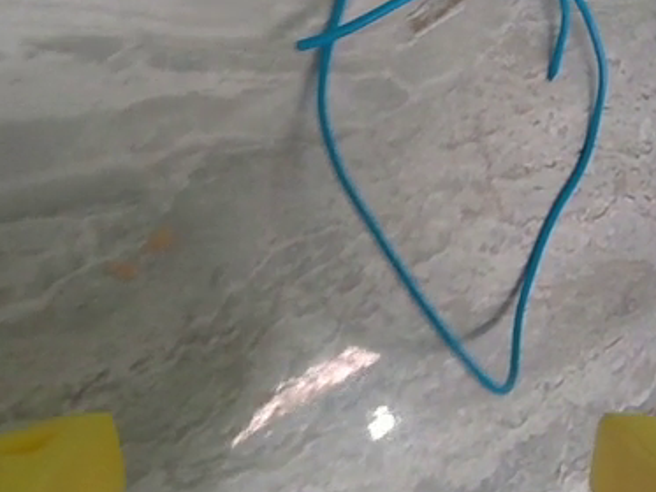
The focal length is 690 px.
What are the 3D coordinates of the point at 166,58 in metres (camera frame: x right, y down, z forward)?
(-0.026, -0.031, 0.111)

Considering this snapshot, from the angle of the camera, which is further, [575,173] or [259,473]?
[575,173]

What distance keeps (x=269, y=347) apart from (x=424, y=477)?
0.150ft

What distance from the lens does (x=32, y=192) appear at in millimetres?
103

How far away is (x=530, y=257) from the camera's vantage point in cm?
15.4

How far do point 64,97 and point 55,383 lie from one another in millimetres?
43

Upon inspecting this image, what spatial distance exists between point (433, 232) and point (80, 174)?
0.228 feet

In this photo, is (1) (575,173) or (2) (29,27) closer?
(2) (29,27)

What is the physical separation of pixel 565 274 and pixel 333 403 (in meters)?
0.07

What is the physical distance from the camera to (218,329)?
11.9 centimetres

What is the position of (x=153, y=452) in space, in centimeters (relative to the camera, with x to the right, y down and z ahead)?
(-2.8, 3.3, 11.5)

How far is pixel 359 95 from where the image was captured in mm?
130

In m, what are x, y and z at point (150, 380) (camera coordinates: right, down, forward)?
(-0.029, 0.021, 0.114)

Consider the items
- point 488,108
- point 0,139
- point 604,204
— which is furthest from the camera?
point 604,204

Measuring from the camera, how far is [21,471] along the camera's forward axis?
0.252 feet

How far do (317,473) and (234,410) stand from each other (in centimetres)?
2.2

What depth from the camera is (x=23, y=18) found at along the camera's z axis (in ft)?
0.33

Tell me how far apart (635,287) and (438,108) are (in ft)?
0.25

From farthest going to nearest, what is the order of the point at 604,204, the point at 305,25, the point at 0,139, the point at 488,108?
the point at 604,204
the point at 488,108
the point at 305,25
the point at 0,139

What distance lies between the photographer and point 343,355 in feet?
0.43

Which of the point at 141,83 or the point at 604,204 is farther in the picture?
the point at 604,204

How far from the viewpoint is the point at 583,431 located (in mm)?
167

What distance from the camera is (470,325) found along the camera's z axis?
14.7 centimetres
